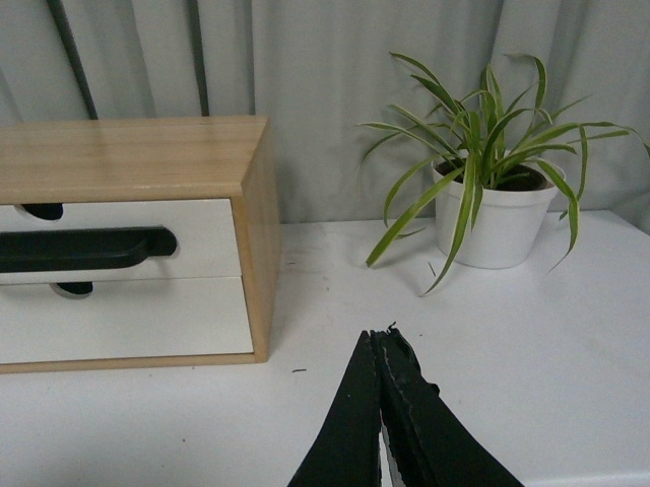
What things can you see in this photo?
There is a small wooden unit with white drawers, a leafy potted plant and a black gripper.
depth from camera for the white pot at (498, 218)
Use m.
0.530 m
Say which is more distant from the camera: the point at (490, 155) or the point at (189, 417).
The point at (490, 155)
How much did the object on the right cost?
Can't tell from a photo.
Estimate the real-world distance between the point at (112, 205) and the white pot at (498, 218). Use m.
0.449 m
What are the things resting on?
They are on a plain white surface in front of a pale curtain.
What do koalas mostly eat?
Eucalyptus leaves.
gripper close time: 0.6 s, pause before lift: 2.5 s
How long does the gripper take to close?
The gripper takes 0.6 s to close.
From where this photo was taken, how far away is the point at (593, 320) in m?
0.491 m
